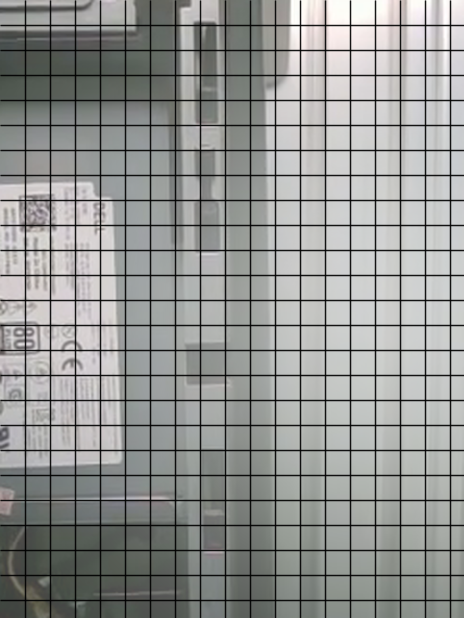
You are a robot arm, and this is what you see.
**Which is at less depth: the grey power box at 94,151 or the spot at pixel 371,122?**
grey power box at 94,151

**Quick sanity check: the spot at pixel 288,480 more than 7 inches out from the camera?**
yes

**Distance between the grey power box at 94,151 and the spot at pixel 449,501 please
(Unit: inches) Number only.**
10.4

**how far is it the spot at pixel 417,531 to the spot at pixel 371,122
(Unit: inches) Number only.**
8.0

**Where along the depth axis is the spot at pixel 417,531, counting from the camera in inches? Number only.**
14.8

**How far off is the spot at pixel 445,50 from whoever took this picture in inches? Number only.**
14.4

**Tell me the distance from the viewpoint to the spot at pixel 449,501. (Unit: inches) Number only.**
14.8

